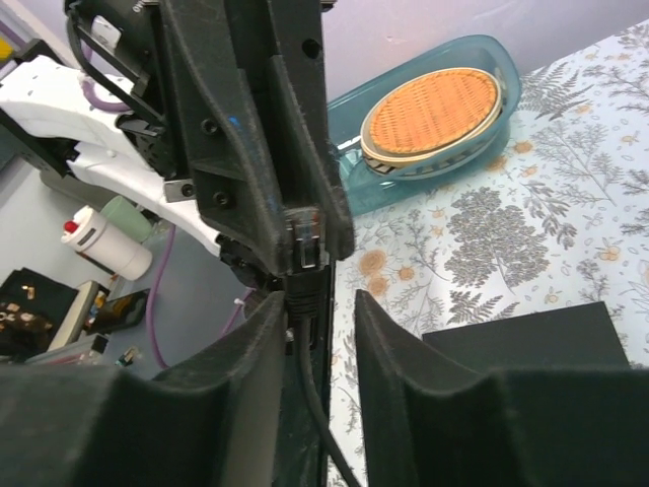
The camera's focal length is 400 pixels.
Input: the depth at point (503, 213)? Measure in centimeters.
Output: 46.0 centimeters
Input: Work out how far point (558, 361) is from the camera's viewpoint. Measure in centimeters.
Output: 31.8 centimeters
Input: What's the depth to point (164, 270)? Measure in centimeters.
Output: 81.3 centimeters
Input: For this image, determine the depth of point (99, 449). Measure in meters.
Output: 0.032 meters
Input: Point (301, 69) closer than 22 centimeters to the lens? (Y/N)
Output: Y
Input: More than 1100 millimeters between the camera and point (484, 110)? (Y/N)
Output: N
